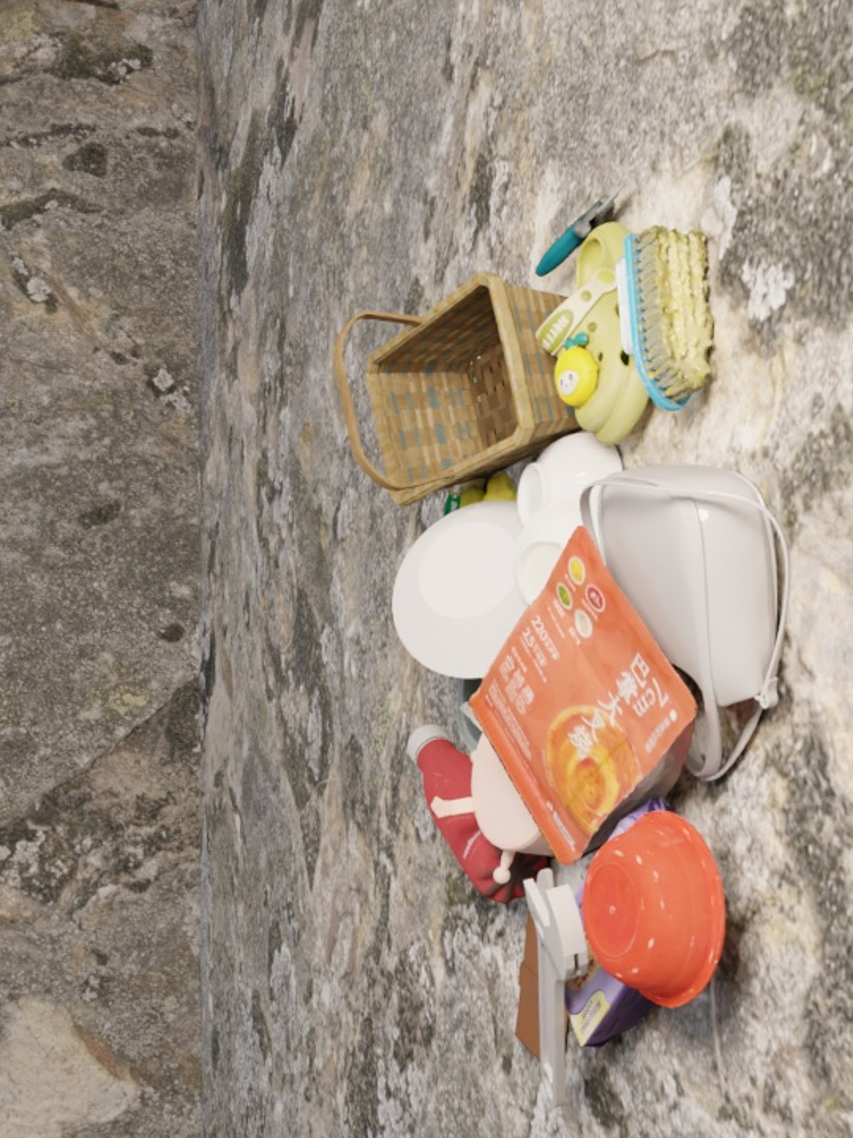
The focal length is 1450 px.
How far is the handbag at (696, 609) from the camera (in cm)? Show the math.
Edge pixels: (612, 473), (734, 764)
Actual size parallel to the image plane ≈ 21.7 cm
Size in pixels = √((734 − 612)² + (764 − 473)²) = 316 px
Distance from the camera = focal length × actual size ÷ size in pixels = 1450 × 21.7 ÷ 316 = 99.6 cm
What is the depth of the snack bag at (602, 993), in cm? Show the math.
Edge pixels: (624, 816), (608, 1041)
Actual size parallel to the image plane ≈ 16.7 cm
Size in pixels = √((624 − 608)² + (1041 − 816)²) = 226 px
Distance from the camera = focal length × actual size ÷ size in pixels = 1450 × 16.7 ÷ 226 = 107.1 cm
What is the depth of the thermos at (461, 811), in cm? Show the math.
Edge pixels: (407, 741), (523, 895)
Actual size parallel to the image plane ≈ 18.3 cm
Size in pixels = √((523 − 407)² + (895 − 741)²) = 193 px
Distance from the camera = focal length × actual size ÷ size in pixels = 1450 × 18.3 ÷ 193 = 137.5 cm
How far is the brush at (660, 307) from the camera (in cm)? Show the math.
Edge pixels: (659, 226), (674, 411)
Actual size parallel to the image plane ≈ 13.7 cm
Size in pixels = √((674 − 659)² + (411 − 226)²) = 186 px
Distance from the camera = focal length × actual size ÷ size in pixels = 1450 × 13.7 ÷ 186 = 106.8 cm
